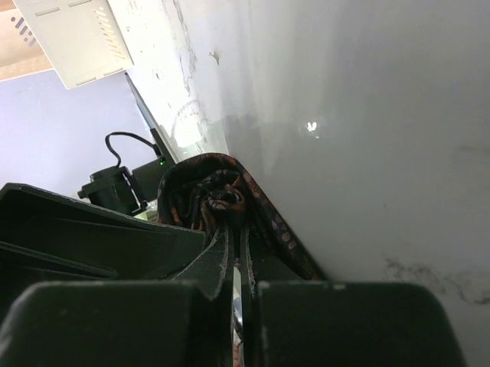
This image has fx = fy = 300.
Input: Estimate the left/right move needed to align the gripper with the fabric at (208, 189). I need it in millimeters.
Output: Left: 14 mm
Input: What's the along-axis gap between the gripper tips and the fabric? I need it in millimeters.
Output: 8 mm
